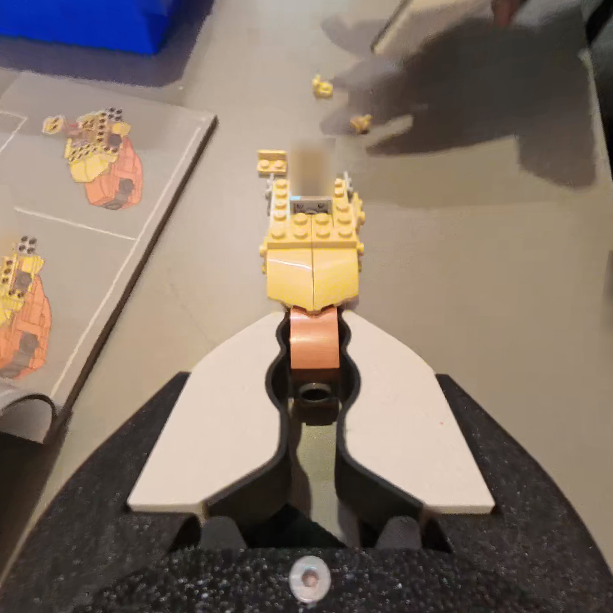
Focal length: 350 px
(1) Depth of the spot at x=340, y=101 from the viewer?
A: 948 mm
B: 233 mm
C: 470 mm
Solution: B: 233 mm
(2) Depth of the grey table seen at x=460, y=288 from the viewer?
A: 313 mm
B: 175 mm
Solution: B: 175 mm
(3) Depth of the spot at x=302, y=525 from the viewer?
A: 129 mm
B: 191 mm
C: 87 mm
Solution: A: 129 mm
